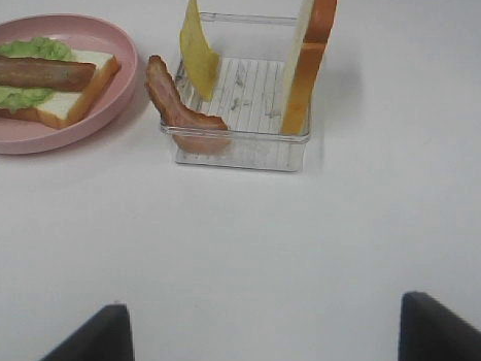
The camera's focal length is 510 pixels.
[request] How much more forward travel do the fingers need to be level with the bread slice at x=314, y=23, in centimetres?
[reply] 33.3 centimetres
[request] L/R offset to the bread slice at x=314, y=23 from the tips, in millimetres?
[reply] 51 millimetres right
